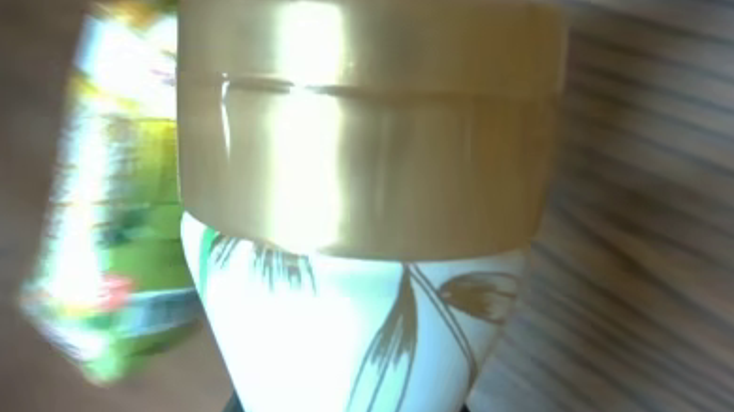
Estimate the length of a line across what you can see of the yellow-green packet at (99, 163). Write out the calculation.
True size ≈ 14.7 cm
Edge pixels: (87, 19), (117, 379)
Apparent size = √((117 - 87)² + (379 - 19)²) = 361 px
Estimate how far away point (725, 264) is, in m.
0.152
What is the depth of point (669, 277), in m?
0.158
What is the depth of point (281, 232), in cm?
6.6
